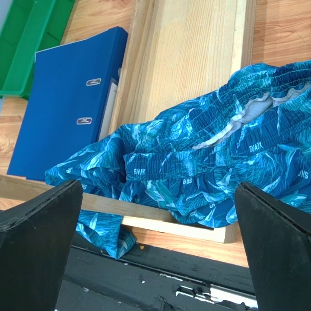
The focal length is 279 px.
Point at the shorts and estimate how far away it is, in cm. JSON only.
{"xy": [247, 155], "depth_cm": 35.2}
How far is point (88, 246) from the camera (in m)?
0.56
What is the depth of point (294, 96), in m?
0.34
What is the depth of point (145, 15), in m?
0.58
